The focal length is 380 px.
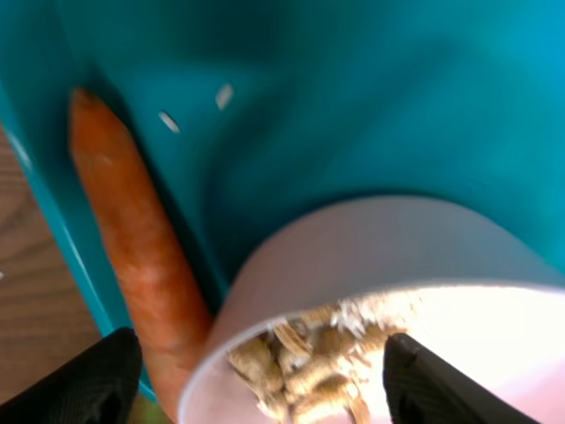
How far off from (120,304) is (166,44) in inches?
3.28

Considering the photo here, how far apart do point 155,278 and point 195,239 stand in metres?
0.02

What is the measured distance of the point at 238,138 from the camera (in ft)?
0.34

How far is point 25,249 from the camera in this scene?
0.13 metres

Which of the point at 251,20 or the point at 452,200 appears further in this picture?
the point at 452,200

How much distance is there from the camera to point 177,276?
11.5 centimetres

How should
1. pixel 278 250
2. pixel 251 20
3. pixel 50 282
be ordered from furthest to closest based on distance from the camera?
pixel 50 282, pixel 278 250, pixel 251 20

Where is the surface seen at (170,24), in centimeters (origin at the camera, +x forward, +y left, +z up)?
(8.8, 2.6, 4.4)

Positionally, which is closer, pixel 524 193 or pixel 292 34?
pixel 292 34

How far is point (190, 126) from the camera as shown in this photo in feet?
0.33

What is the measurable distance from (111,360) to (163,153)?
56mm

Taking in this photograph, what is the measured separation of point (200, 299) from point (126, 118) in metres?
0.06

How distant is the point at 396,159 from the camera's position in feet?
0.35

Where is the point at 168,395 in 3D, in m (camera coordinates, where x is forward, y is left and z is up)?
(0.133, 0.040, -0.065)

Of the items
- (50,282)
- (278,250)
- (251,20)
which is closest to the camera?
(251,20)

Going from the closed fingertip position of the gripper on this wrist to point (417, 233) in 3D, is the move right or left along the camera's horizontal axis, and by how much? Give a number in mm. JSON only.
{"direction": "right", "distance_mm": 39}

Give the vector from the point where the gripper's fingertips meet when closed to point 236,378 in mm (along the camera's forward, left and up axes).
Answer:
(30, 10, -21)

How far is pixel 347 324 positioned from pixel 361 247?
0.138 ft

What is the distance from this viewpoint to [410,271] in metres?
0.08

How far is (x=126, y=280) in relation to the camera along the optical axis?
111 millimetres

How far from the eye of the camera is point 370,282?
84mm

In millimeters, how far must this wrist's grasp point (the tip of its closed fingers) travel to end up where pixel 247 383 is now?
40

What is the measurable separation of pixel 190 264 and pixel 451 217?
0.08 metres

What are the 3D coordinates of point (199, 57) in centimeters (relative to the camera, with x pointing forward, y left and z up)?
(9.2, 2.0, 3.8)

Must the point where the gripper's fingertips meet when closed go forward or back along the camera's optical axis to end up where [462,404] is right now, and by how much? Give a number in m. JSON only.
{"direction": "back", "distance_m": 0.033}

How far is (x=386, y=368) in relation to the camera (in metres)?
0.10

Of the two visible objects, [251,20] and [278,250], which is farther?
[278,250]
